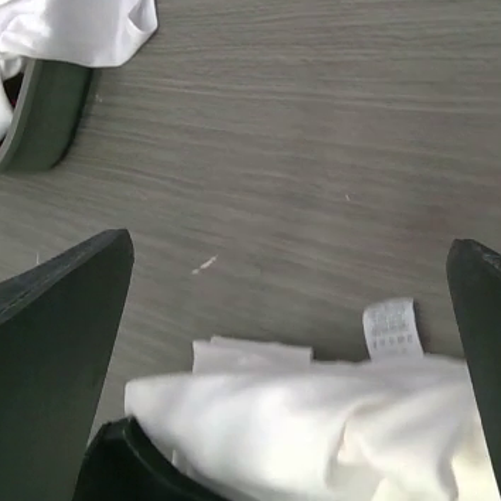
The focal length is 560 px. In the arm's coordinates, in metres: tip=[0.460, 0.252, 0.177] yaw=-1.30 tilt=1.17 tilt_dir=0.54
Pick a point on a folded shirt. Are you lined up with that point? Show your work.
Folded shirt: at (321, 425)
Where the gripper would land if lowered vertically: (456, 275)
Error right in the picture ≈ -0.051 m
Error up in the picture ≈ -0.068 m
Picture right, in the arm's axes = (cos(yaw), sin(yaw)) = (cos(-1.30), sin(-1.30)) = (0.267, -0.964)
Picture up, in the arm's axes = (-sin(yaw), cos(yaw)) = (0.964, 0.267)
Move = error right · picture right + error up · picture up = -0.051 · (0.267, -0.964) + (-0.068) · (0.964, 0.267) = (-0.079, 0.031) m
Target = tip + move = (0.460, 0.252) + (-0.079, 0.031) = (0.381, 0.283) m
Length of the move = √((-0.079)² + 0.031²) = 0.085 m
Lined up (within 0.02 m)? 0.085 ≥ 0.02, so no
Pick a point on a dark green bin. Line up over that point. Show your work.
Dark green bin: at (55, 113)
Where the gripper would land if lowered vertically: (456, 275)
Error right in the picture ≈ -0.293 m
Error up in the picture ≈ 0.128 m
Picture right, in the arm's axes = (cos(yaw), sin(yaw)) = (cos(-1.30), sin(-1.30)) = (0.267, -0.964)
Picture up, in the arm's axes = (-sin(yaw), cos(yaw)) = (0.964, 0.267)
Move = error right · picture right + error up · picture up = -0.293 · (0.267, -0.964) + 0.128 · (0.964, 0.267) = (0.045, 0.317) m
Target = tip + move = (0.460, 0.252) + (0.045, 0.317) = (0.505, 0.569) m
Length of the move = √(0.045² + 0.317²) = 0.320 m
Lined up to begin with (within 0.02 m)? 0.320 ≥ 0.02, so no
